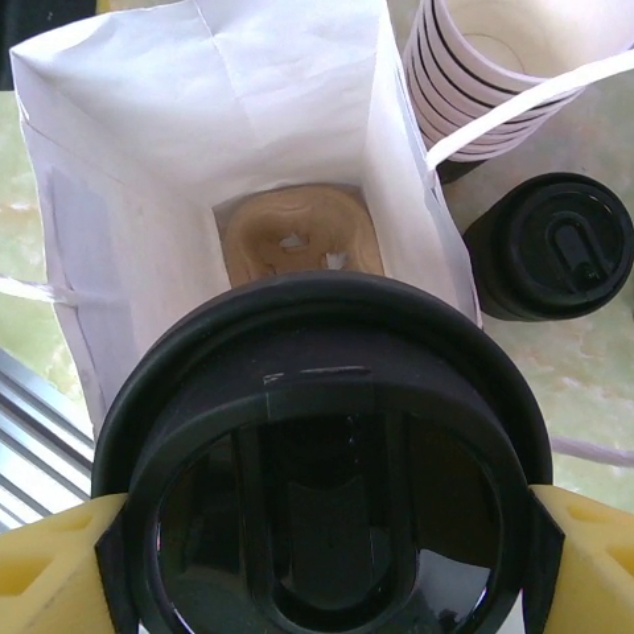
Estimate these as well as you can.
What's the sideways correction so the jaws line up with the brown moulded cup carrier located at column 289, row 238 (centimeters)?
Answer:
2.4 cm left
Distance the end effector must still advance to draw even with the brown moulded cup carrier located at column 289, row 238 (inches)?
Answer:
about 12.3 in
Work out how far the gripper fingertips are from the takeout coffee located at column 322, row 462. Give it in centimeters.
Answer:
about 1.8 cm
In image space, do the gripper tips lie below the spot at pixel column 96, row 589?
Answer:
no
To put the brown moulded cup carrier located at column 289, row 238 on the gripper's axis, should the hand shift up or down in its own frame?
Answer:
down
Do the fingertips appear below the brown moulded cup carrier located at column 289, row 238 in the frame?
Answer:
yes
